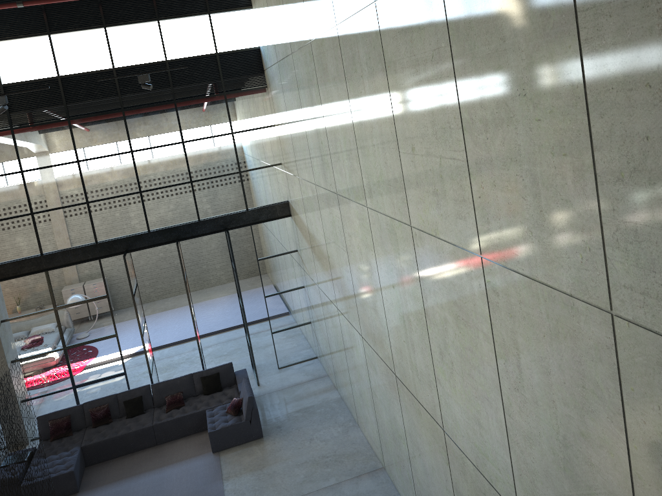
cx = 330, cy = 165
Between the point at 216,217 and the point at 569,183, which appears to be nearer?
the point at 569,183

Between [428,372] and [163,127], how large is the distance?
8.20 metres

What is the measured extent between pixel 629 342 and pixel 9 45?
39.4 ft

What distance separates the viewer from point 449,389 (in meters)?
5.71

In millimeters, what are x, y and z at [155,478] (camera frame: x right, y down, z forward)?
(-3067, 5476, 9914)

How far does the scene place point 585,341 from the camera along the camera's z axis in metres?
3.42

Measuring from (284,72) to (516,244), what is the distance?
733 centimetres

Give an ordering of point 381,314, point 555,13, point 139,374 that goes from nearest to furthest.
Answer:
point 555,13 → point 381,314 → point 139,374

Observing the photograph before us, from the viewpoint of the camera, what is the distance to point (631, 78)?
8.79 feet

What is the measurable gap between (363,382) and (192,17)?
8139 mm

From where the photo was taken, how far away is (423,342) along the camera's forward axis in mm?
6166

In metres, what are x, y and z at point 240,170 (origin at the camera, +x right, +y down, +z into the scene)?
(-2.03, 0.13, 12.69)

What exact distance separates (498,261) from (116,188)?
31.9 ft

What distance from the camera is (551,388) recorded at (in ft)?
12.7

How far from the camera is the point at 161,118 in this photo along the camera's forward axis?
1219 cm

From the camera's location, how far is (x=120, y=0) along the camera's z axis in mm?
11818

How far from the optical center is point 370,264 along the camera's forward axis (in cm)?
755

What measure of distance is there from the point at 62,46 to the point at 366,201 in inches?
312

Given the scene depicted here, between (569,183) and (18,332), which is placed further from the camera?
(18,332)

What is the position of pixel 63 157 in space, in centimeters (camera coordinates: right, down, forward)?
(-553, -15, 1174)

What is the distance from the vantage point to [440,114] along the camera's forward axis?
4.69 metres

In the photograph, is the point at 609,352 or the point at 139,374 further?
the point at 139,374

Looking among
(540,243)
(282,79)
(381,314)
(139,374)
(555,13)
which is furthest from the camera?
(139,374)
